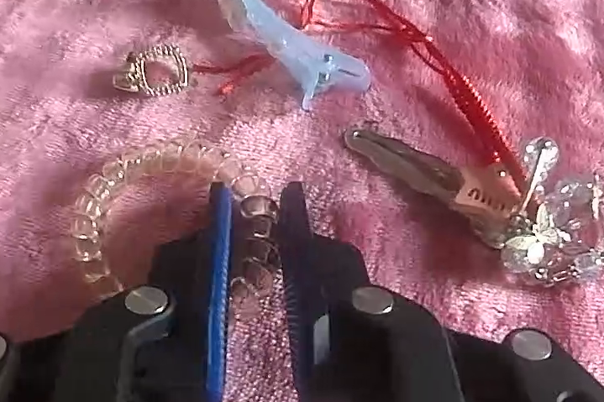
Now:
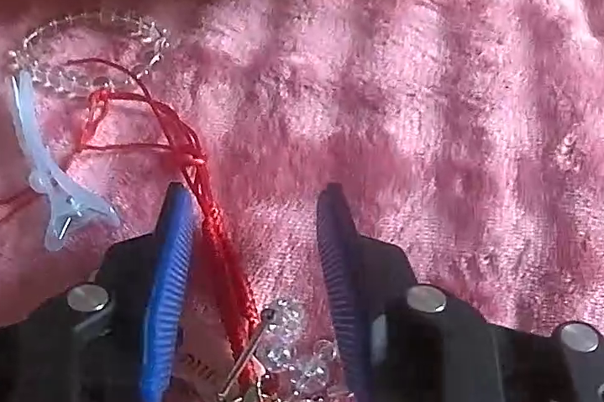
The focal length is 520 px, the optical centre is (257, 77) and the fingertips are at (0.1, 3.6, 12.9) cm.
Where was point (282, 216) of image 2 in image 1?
[498, 90]
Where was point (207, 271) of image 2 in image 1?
[456, 128]
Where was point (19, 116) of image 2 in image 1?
out of view
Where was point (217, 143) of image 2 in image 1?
[430, 32]
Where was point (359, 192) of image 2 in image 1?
[549, 77]
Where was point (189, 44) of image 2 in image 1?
out of view
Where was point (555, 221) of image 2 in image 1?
out of view
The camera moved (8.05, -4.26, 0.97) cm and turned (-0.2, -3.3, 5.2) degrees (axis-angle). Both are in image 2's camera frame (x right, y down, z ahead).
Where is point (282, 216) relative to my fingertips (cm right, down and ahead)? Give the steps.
In image 1: (498, 90)
Lens distortion: too large to triangulate
Estimated depth ~ 14.0 cm
Right of the camera = (x - centre x) * depth / focal length = (282 - 257) * 14.0 / 520 = 0.7 cm
Down from the camera = (y - centre y) * depth / focal length = (216 - 77) * 14.0 / 520 = 3.7 cm
From the fingertips = (right, down, depth) - fingertips = (0.7, 3.7, 14.0) - (0.1, 3.6, 12.9) = (0.6, 0.1, 1.1) cm
If I closed now, would that point be between the fingertips? maybe
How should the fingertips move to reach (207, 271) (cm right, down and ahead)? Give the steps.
In image 1: (456, 128)
Lens distortion: small
Corrected for the turn = (456, 128) rotated by (0.2, 3.3, -5.2) degrees = (495, 107)
Disparity in x = 495 - 207 = 288 px
Pixels from centre = 495 - 257 = 238 px
Depth = (focal length * move right - pixels from centre * move ahead) / disparity = (520 * 8.05 - 238 * 0.97) / 288 = (4186 - 230.86) / 288 = 3955.14 / 288 = 13.7 cm
Right of the camera ~ -1.4 cm
Down from the camera ~ 5.4 cm
From the fingertips = (right, down, depth) - fingertips = (-1.4, 5.4, 13.7) - (0.1, 3.6, 12.9) = (-1.5, 1.8, 0.8) cm
If I closed now, would that point be between the fingertips? no
